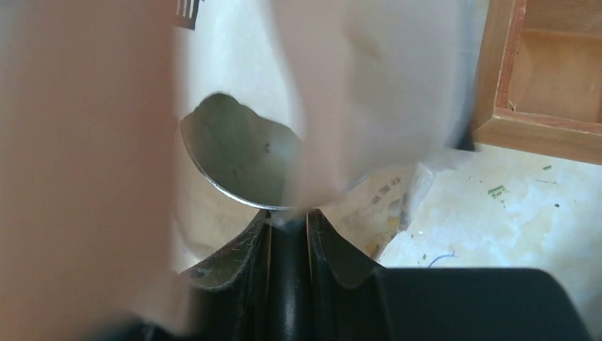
Q1. How much more depth does the orange compartment tray at pixel [539, 71] have than the grey scoop at pixel [238, 153]?
Options: 8.0 cm | 16.2 cm
A1. 8.0 cm

Q2. what is distance of the surface at [565, 20] to the camera
Options: 9.6 cm | 41.5 cm | 20.0 cm | 4.7 cm
A2. 20.0 cm

Q3. Looking at this photo, what's the depth of the surface at [413, 249]?
Options: 11.8 cm | 6.6 cm | 20.9 cm | 3.7 cm
A3. 20.9 cm

Q4. How far away from the viewer does the surface at [527, 239] sit?
Options: 19.7 cm | 12.7 cm
A4. 19.7 cm

Q5. how about the surface at [437, 265], is it farther than 10 cm from the camera
Options: No | Yes
A5. Yes

Q6. What distance is there between the surface at [527, 239] and the surface at [205, 212]?
Options: 52.4 cm | 22.3 cm | 34.2 cm | 14.6 cm
A6. 22.3 cm

Q7. What's the range from the camera to the surface at [205, 212]?
Options: 11.6 cm | 23.2 cm | 5.7 cm | 2.9 cm
A7. 23.2 cm

